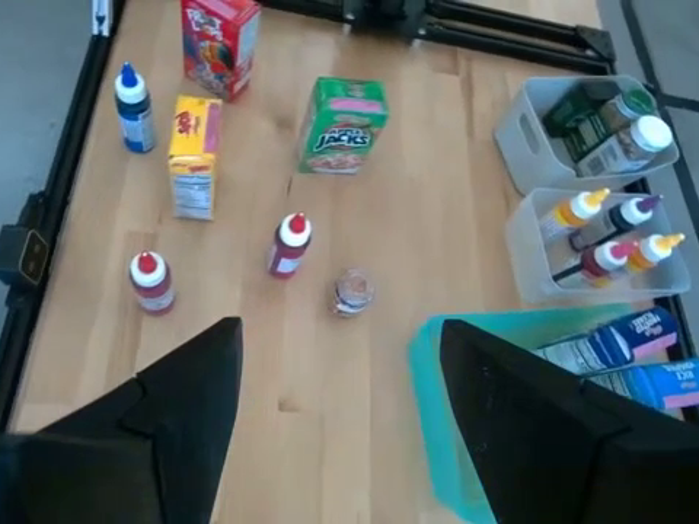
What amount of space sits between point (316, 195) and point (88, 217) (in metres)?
0.254

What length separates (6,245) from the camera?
38.8 centimetres

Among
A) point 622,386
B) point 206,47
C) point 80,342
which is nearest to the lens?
point 80,342

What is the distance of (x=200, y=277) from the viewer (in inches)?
19.12

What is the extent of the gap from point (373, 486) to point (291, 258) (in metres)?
0.234

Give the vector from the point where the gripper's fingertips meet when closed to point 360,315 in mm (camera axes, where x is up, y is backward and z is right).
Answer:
(-40, -412, 11)

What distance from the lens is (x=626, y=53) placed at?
228.0cm

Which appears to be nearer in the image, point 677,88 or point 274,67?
point 274,67

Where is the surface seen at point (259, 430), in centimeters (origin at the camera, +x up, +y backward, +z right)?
(-16.1, -44.8, -8.7)

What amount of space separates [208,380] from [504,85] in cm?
74.8

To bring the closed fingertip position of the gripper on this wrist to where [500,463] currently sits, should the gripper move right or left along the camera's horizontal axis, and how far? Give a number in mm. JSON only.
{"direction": "right", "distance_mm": 27}

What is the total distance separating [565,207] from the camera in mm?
558

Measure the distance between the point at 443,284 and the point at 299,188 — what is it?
0.203 metres

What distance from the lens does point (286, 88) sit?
1.999 feet

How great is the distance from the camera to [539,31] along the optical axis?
0.772m

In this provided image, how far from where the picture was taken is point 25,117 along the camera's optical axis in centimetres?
135.7

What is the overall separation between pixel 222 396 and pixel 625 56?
2.703 m

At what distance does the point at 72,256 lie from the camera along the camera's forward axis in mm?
456

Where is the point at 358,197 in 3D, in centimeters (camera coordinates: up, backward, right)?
(7.9, -57.7, 1.0)

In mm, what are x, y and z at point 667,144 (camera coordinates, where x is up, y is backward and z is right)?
(138, -592, 372)

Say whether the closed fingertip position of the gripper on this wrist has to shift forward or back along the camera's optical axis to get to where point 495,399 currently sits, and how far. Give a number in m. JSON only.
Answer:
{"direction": "back", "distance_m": 0.025}

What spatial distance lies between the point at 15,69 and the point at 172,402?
181.9cm

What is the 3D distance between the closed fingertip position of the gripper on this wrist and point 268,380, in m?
0.380

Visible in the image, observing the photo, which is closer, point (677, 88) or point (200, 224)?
point (200, 224)

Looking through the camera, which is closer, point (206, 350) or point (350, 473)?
point (206, 350)

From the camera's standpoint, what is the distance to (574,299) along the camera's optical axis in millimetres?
574

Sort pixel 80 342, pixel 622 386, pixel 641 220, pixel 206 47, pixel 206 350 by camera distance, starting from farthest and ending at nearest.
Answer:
pixel 641 220 → pixel 206 47 → pixel 622 386 → pixel 80 342 → pixel 206 350
